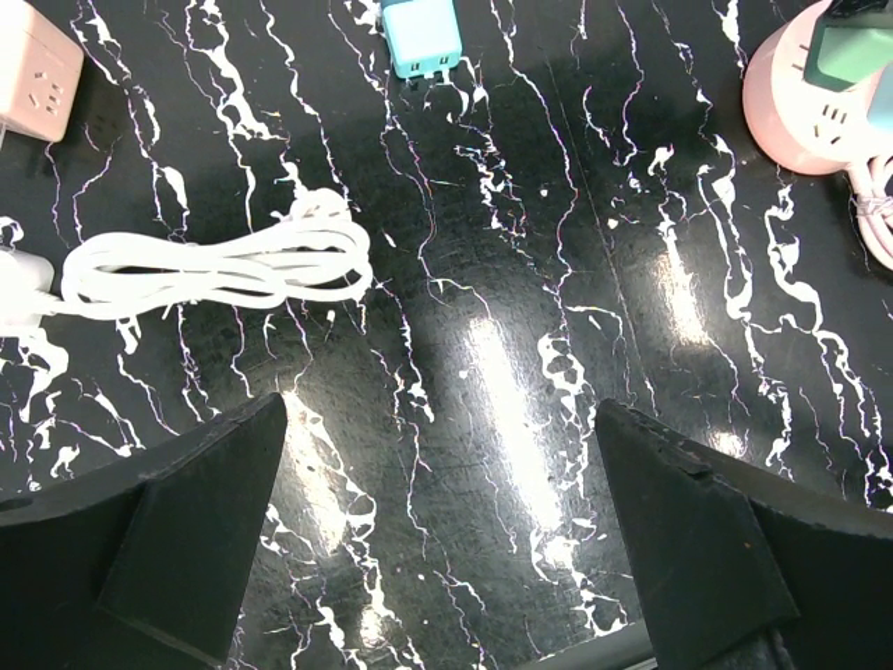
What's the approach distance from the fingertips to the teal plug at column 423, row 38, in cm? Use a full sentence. Ignoring sideways offset, the teal plug at column 423, row 38 is ahead of the fingertips along the gripper's pointing direction by 25.3 cm.
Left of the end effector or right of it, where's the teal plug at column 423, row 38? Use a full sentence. The teal plug at column 423, row 38 lies to the gripper's left.
